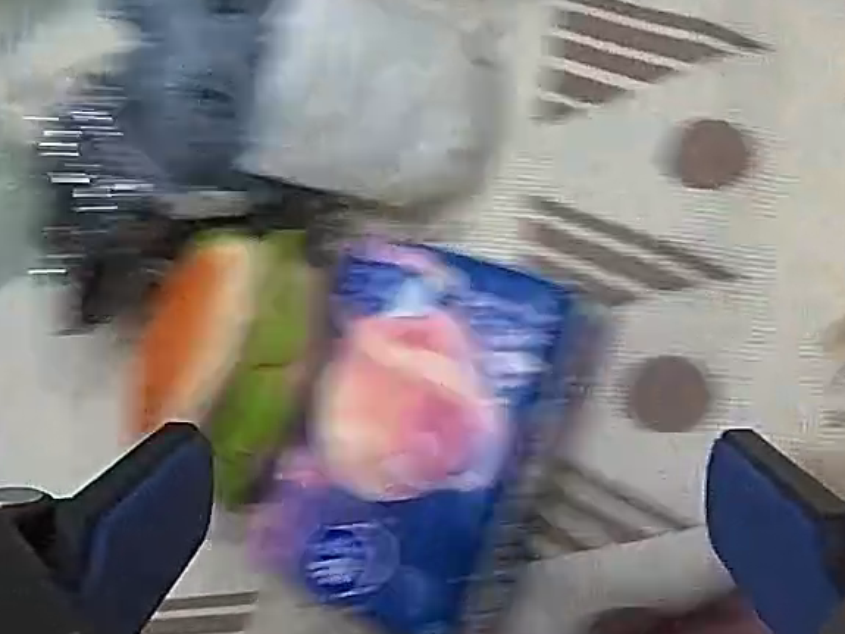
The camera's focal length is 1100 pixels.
Length of the blue packet?
0.070 m
What's the depth to the blue packet?
0.191 m
depth of the burger plush
0.199 m
